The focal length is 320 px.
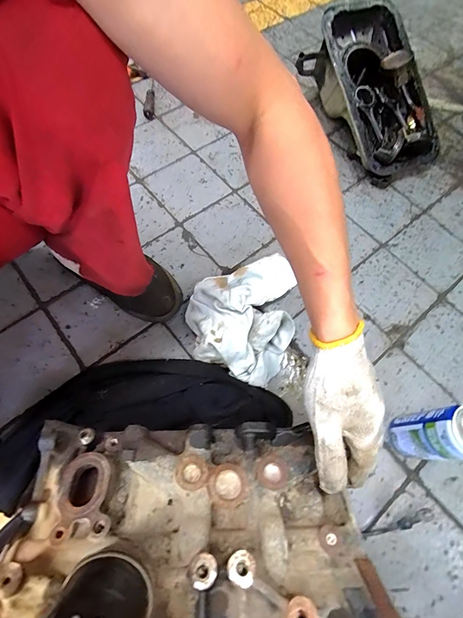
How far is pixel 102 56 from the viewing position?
0.207 metres

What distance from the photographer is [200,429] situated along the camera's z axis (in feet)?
1.211

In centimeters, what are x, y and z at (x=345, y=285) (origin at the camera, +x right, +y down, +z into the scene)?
(11.1, -2.3, 30.7)

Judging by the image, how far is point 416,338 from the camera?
0.592 meters

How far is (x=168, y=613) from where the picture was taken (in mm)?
253

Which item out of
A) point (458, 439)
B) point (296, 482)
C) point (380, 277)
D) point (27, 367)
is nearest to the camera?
point (296, 482)

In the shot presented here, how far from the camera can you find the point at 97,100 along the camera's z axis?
0.719 feet

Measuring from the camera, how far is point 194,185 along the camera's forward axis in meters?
0.722

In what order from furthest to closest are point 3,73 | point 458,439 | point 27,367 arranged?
point 27,367, point 458,439, point 3,73

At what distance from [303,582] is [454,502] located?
0.354 meters

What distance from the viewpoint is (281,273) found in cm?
62.0

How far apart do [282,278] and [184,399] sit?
11.60 inches

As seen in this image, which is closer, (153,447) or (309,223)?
(309,223)

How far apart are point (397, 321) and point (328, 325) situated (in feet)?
1.207

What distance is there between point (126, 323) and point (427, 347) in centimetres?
55.9

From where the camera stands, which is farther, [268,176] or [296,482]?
[296,482]

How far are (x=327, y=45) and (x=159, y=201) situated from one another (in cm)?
51.9

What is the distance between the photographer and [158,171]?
2.387 feet

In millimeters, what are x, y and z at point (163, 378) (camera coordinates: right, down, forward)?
(-110, 112, 509)

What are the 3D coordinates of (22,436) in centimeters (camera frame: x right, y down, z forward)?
(-32.1, 19.5, 48.4)

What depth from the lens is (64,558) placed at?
0.928ft

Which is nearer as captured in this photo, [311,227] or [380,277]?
[311,227]

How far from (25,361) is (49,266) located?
186mm
